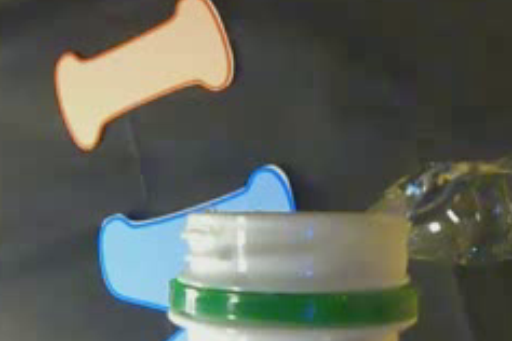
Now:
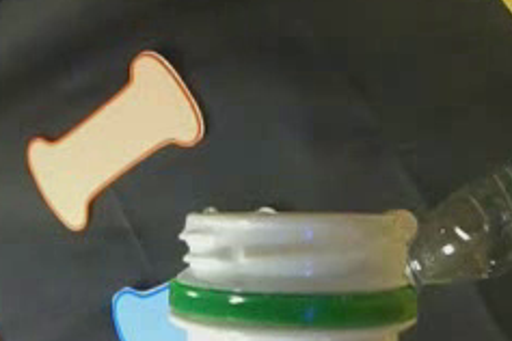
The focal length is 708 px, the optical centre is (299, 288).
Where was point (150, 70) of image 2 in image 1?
[194, 10]
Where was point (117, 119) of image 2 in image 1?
[151, 51]
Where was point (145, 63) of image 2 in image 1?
[192, 3]
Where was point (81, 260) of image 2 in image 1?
[82, 179]
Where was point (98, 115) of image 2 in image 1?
[133, 43]
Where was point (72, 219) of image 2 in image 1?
[83, 137]
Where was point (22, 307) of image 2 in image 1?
[13, 213]
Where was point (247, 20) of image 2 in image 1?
out of view
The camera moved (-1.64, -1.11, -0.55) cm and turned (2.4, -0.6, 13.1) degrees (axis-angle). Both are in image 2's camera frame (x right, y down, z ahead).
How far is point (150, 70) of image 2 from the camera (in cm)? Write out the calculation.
Same point in image 1: (194, 10)
Lens distortion: too large to triangulate
Estimated depth ≈ 91.0 cm
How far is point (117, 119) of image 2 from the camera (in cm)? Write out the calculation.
Same point in image 1: (151, 51)
Lens distortion: too large to triangulate
Estimated depth ≈ 93.5 cm
